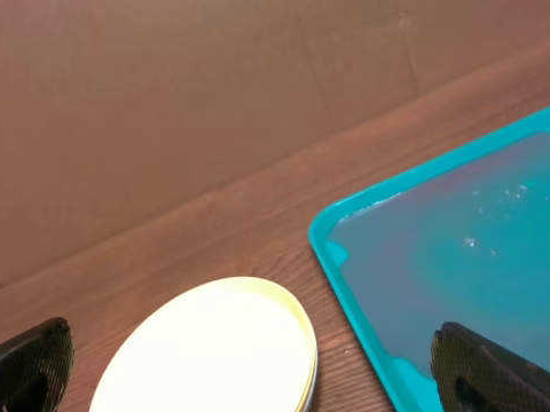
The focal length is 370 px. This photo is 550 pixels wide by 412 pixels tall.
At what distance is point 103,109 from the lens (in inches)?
21.36

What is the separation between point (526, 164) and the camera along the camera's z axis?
370mm

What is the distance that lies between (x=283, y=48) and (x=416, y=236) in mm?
349

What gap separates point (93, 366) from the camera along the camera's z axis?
369mm

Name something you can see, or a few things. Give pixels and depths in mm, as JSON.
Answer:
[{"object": "tray", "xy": [345, 223], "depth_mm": 403}]

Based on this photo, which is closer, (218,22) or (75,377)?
(75,377)

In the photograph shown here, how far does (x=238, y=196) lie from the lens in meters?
0.56

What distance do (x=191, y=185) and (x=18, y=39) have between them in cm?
31.6

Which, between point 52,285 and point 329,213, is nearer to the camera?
point 329,213

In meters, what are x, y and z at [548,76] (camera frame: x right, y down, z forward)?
(0.354, -0.169, 0.500)

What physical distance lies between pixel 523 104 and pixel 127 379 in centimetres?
53.1

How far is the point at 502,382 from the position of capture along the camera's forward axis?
73 millimetres

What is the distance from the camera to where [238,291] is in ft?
1.13

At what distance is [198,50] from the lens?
53.0 cm

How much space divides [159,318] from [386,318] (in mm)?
204

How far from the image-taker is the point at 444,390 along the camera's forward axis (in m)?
0.09

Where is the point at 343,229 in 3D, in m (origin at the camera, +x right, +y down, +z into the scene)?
(0.071, 0.025, 0.397)
